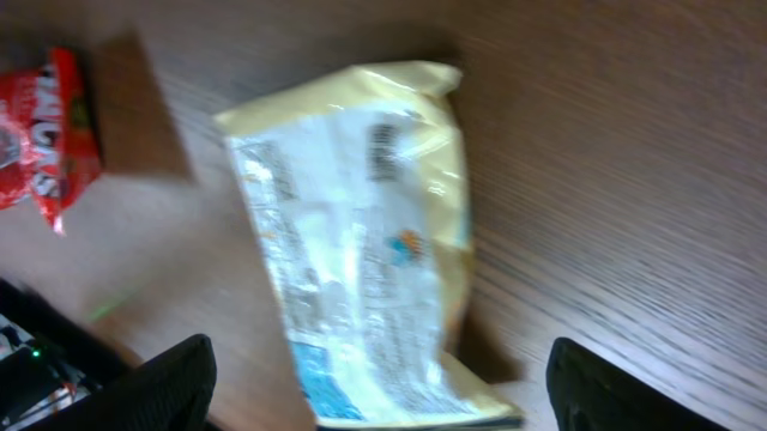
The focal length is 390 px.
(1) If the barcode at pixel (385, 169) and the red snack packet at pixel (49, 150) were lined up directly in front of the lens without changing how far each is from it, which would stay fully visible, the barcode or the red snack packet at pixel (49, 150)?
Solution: the barcode
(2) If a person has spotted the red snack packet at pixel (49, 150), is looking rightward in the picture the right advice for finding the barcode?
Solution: yes
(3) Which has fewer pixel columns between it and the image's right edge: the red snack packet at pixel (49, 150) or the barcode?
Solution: the barcode
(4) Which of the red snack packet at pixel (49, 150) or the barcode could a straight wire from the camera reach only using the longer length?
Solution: the red snack packet
